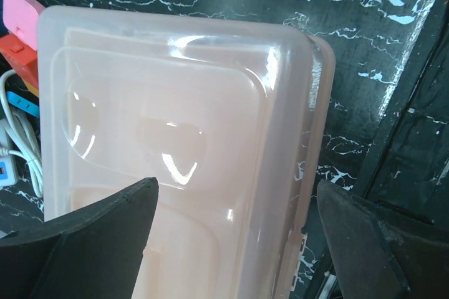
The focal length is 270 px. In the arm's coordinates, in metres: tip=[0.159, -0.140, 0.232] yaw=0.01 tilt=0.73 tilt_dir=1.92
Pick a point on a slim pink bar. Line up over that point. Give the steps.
Slim pink bar: at (18, 20)
Spot straight below the gripper: (286, 134)
Offset right in the image ≈ -0.334 m
Offset up in the image ≈ 0.144 m
Image right, in the arm's axes = (cos(yaw), sin(yaw)) = (cos(0.01), sin(0.01)) = (1.000, 0.010)
Image up, in the arm's axes = (-sin(yaw), cos(yaw)) = (-0.010, 1.000)
Move = offset right × image right + offset up × image up = -0.334 × (1.000, 0.010) + 0.144 × (-0.010, 1.000) = (-0.335, 0.141) m
Goal = tip + move = (0.159, -0.140) + (-0.335, 0.141) = (-0.176, 0.001) m
Length of the move = √((-0.335)² + 0.141²) = 0.363 m
Lined up before moving (within 0.02 m)? 0.363 ≥ 0.02, so no
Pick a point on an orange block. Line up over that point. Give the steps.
Orange block: at (20, 55)
Spot straight below the gripper: (286, 134)
Offset right in the image ≈ -0.345 m
Offset up in the image ≈ 0.101 m
Image right, in the arm's axes = (cos(yaw), sin(yaw)) = (cos(0.01), sin(0.01)) = (1.000, 0.010)
Image up, in the arm's axes = (-sin(yaw), cos(yaw)) = (-0.010, 1.000)
Move = offset right × image right + offset up × image up = -0.345 × (1.000, 0.010) + 0.101 × (-0.010, 1.000) = (-0.346, 0.098) m
Goal = tip + move = (0.159, -0.140) + (-0.346, 0.098) = (-0.187, -0.042) m
Length of the move = √((-0.346)² + 0.098²) = 0.360 m
Lined up before moving (within 0.02 m)? 0.360 ≥ 0.02, so no
